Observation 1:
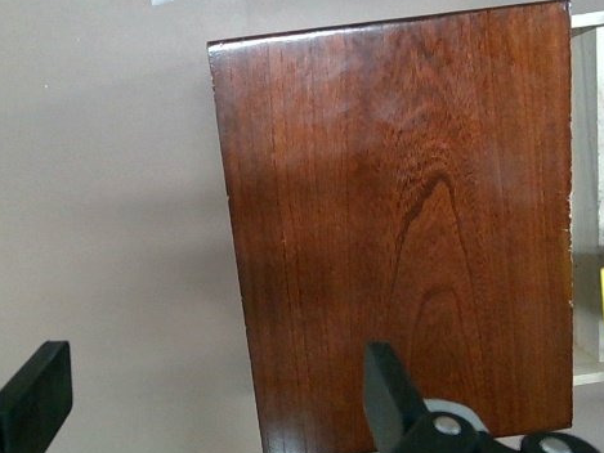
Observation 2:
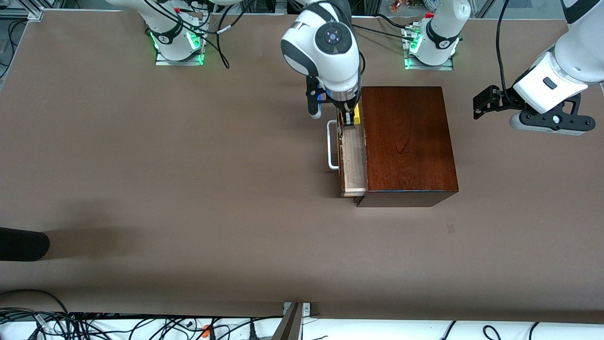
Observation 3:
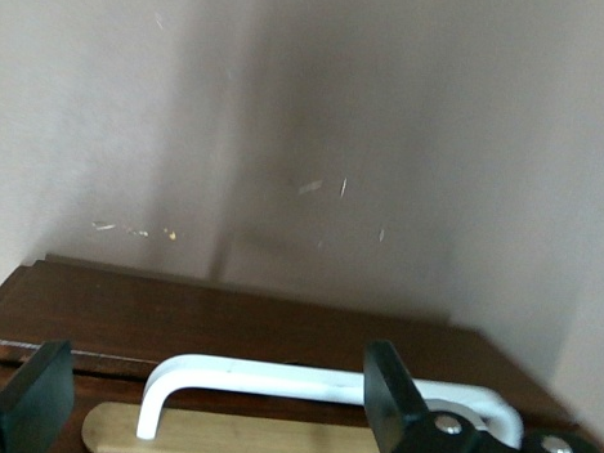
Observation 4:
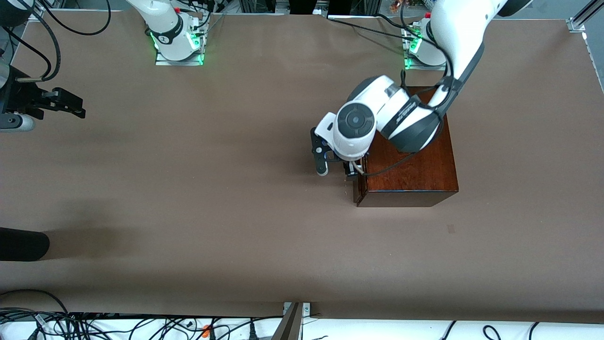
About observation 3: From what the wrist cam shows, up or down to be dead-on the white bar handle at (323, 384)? Down
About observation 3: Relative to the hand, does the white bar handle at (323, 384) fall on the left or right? Right
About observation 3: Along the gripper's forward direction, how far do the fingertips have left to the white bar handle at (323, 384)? 33 millimetres
